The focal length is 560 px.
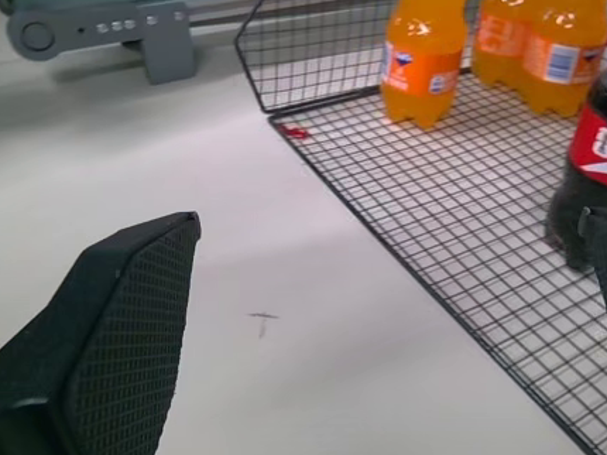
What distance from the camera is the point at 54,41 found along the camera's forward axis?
44.0 cm

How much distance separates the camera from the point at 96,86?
496mm

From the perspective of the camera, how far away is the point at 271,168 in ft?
1.335

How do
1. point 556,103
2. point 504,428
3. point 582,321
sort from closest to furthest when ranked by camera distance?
point 504,428 → point 582,321 → point 556,103

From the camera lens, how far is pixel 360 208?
1.227 feet

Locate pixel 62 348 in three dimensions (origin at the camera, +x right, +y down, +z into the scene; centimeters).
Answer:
(-2.6, 1.3, 6.3)

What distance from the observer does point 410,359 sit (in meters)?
0.285

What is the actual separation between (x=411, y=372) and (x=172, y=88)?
1.115ft

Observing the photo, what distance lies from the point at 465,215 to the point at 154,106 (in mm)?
271

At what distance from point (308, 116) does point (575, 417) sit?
0.302 metres

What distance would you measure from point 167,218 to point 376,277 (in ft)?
0.800

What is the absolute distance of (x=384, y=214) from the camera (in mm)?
371

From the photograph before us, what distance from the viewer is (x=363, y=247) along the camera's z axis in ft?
1.132

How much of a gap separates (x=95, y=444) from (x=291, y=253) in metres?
0.276

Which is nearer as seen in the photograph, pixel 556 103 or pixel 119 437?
pixel 119 437

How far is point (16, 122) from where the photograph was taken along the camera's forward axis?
0.447m

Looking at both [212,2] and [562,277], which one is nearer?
[562,277]

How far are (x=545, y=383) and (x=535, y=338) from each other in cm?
2.9

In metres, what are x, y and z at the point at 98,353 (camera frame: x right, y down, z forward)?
(-0.023, 0.014, 0.065)

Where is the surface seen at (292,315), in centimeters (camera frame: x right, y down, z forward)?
(-0.5, 4.7, 30.3)

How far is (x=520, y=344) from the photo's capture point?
292mm

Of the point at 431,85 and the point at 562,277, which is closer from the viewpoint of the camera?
the point at 562,277

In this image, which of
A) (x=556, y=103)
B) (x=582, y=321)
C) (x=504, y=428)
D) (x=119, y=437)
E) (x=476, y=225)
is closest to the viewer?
(x=119, y=437)
